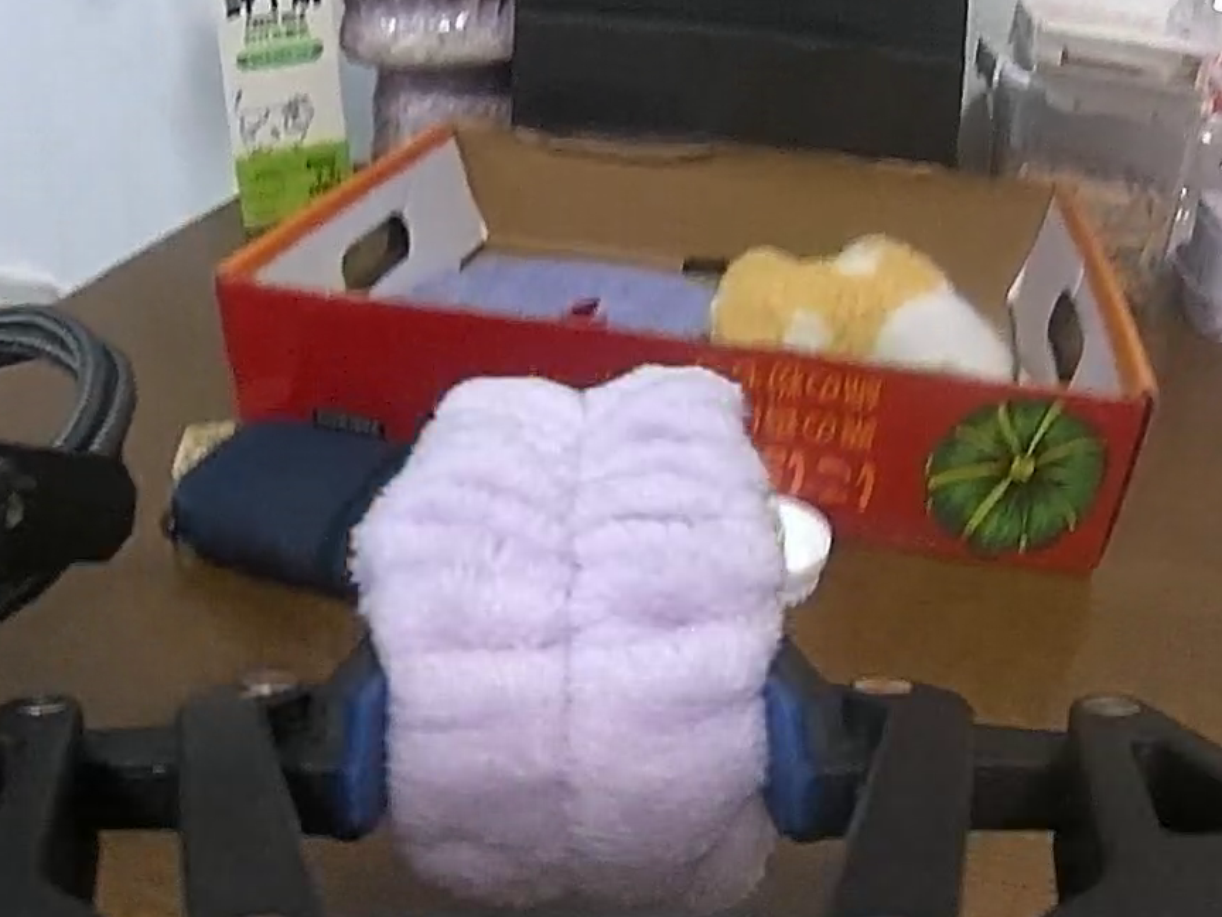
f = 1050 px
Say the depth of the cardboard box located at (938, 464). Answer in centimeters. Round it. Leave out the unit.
32

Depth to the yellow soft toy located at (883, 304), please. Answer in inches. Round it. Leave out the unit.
16

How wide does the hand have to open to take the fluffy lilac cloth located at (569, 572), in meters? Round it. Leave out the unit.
0.05

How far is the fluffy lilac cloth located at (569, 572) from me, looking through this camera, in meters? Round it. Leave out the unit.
0.12

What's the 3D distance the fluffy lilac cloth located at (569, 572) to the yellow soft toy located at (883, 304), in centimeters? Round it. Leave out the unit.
31

